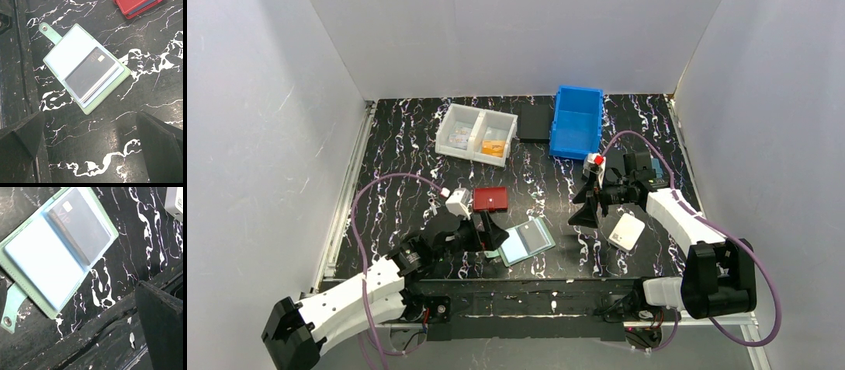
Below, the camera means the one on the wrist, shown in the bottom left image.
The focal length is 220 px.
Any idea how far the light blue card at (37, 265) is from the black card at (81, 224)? ~3.1 inches
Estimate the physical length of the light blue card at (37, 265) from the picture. ~3.6 inches
